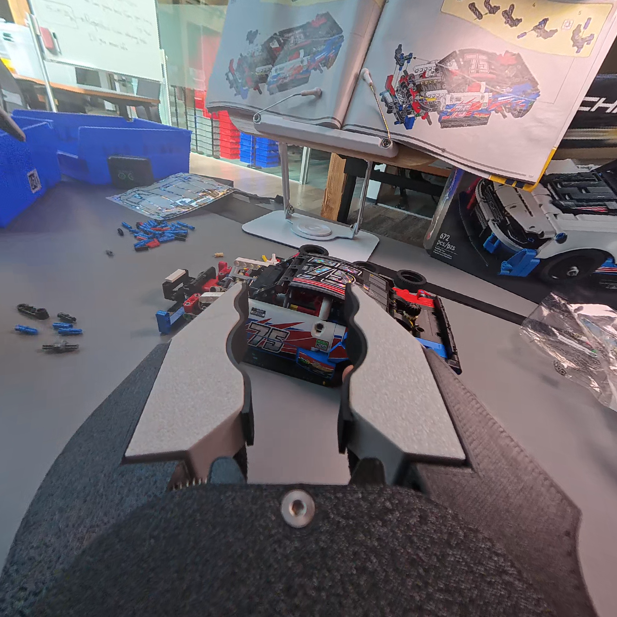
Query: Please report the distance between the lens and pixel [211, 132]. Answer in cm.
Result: The camera is 486 cm from pixel [211, 132].
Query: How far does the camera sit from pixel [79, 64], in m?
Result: Looks like 2.18 m.
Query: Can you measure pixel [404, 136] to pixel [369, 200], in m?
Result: Roughly 3.74 m.
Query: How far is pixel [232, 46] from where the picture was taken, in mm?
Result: I'd estimate 420 mm.
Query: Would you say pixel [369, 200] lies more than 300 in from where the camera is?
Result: nope
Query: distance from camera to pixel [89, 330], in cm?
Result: It's about 24 cm away.
